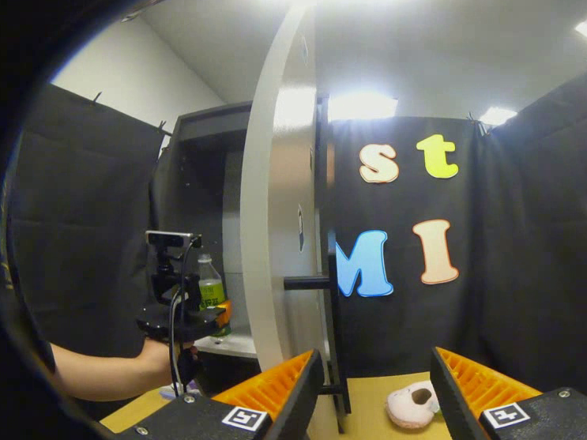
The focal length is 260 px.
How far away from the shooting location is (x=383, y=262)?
96.1cm

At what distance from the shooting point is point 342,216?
1043 mm

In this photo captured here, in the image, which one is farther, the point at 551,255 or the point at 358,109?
the point at 358,109

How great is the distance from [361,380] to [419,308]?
16.25 inches

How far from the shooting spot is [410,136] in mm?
1023

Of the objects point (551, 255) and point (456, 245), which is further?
point (456, 245)

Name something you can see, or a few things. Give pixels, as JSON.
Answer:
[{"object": "open cabinet door", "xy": [279, 249]}]

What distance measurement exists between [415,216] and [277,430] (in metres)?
1.025

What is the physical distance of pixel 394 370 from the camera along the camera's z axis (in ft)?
2.799

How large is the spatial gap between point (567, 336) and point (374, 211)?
881mm

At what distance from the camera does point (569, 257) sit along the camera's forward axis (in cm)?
40.6

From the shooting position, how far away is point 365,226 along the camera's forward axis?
1.010 metres

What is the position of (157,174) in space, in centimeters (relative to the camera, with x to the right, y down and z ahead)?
(-47.5, -18.6, 79.3)

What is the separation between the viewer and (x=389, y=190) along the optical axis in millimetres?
1008

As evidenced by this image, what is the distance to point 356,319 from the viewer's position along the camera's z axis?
0.946 meters

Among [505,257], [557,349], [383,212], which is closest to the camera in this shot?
[557,349]

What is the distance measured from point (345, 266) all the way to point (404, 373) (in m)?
0.588

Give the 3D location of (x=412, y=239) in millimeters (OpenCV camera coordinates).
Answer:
(462, 80, 943)
